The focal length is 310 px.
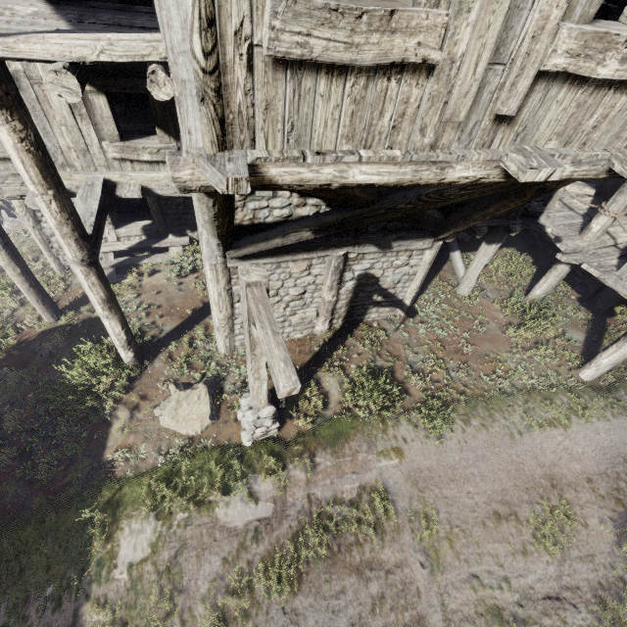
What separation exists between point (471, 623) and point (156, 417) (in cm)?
705

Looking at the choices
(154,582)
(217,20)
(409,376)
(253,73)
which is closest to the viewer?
(217,20)

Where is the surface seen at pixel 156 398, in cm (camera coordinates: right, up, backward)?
(-377, -203, -752)

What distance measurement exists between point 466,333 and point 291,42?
27.9ft

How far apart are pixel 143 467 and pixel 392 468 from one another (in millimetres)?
5208

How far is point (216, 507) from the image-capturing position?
588 centimetres

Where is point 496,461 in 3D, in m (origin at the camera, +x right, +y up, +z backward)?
(3.88, -3.15, -6.66)

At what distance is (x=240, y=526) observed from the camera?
578 cm

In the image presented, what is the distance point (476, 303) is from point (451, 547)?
21.4ft

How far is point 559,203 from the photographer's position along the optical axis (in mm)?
9086

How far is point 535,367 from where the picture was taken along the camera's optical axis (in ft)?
27.5

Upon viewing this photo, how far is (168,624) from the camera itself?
4996 millimetres

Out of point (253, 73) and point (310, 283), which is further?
point (310, 283)

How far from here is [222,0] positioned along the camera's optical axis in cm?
192

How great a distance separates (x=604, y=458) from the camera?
679 cm

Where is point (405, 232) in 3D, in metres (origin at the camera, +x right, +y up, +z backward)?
(1.97, 1.74, -6.74)

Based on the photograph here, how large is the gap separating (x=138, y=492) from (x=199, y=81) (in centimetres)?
703

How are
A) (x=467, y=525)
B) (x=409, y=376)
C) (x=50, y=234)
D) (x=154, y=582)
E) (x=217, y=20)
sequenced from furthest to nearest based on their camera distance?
1. (x=50, y=234)
2. (x=409, y=376)
3. (x=467, y=525)
4. (x=154, y=582)
5. (x=217, y=20)

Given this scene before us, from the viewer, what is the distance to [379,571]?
17.9 feet

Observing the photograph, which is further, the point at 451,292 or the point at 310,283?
the point at 451,292

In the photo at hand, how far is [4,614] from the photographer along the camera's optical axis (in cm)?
497

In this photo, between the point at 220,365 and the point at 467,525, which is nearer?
the point at 467,525

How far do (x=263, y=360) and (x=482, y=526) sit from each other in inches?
209
